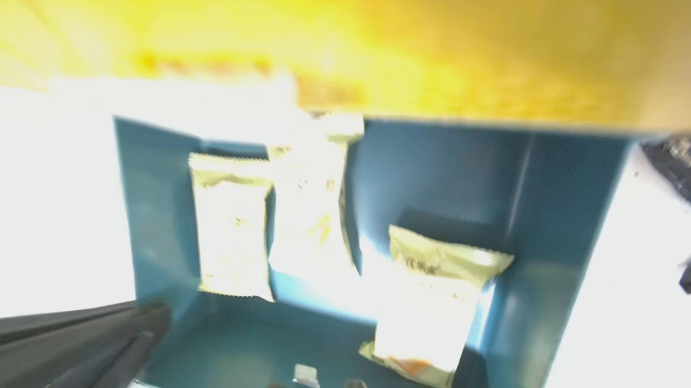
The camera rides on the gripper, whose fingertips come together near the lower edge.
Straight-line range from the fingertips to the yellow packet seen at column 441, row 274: 9.6 cm.
